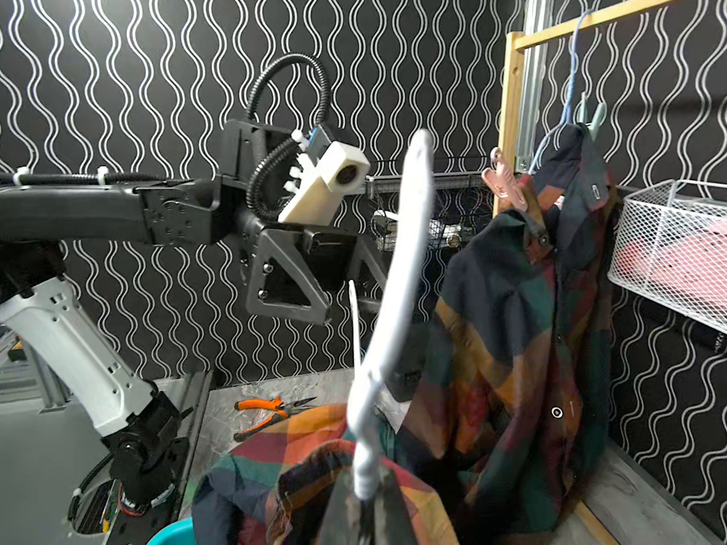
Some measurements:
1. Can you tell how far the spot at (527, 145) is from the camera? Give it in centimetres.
81.4 cm
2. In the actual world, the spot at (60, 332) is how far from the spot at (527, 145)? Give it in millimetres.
881 mm
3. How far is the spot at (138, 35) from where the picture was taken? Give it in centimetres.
62.4 cm
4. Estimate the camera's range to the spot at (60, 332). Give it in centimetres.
44.7 cm
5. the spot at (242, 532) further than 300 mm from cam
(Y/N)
Y
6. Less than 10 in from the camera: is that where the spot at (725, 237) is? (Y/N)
N
